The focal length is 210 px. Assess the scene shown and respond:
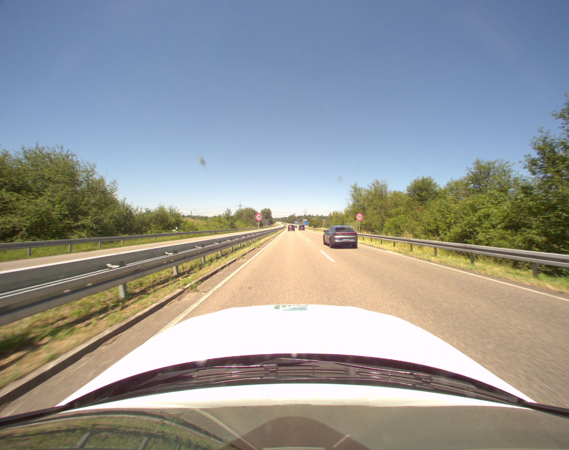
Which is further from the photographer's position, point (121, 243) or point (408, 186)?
point (408, 186)

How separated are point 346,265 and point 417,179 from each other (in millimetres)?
15926

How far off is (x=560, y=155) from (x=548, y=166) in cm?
105

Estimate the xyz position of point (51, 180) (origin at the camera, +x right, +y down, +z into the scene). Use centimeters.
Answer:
(-2021, -365, 1815)

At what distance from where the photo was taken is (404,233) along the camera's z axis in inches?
686

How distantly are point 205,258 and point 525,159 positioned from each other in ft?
44.4

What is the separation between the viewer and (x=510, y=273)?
6163mm

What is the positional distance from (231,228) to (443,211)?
4643 centimetres

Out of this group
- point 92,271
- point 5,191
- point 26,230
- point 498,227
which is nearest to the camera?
point 92,271

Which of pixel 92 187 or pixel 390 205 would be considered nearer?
pixel 92 187

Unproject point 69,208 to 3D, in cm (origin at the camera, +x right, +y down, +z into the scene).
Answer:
(-1796, -122, 1744)

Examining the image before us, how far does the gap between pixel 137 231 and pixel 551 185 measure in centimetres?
3436

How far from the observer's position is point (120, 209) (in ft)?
78.9

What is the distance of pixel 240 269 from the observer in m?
7.45

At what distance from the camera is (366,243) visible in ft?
54.5

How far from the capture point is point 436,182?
1943cm

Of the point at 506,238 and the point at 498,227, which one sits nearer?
the point at 506,238

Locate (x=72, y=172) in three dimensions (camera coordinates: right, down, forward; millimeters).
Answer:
(-18208, -4291, 17976)

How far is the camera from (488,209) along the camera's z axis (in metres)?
10.8

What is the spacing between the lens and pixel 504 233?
8482 mm

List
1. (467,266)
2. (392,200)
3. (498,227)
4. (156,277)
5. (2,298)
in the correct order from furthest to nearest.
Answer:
(392,200)
(498,227)
(467,266)
(156,277)
(2,298)

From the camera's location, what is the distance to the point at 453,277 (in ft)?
19.3

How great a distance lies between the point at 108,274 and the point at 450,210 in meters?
17.5
